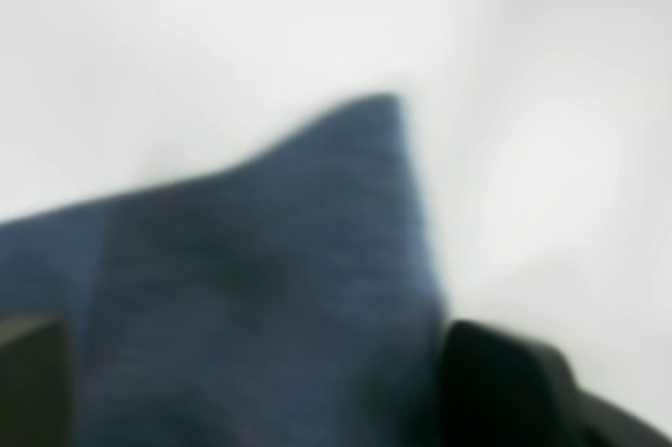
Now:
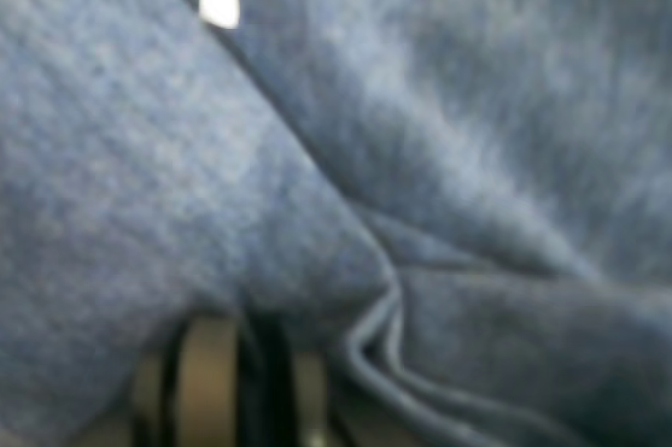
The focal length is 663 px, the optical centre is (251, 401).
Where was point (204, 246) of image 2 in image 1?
out of view
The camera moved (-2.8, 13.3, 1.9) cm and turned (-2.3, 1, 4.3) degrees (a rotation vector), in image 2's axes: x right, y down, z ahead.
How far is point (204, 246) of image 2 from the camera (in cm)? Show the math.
In image 1: out of view, so can't triangulate
Estimated depth ≈ 11.3 cm
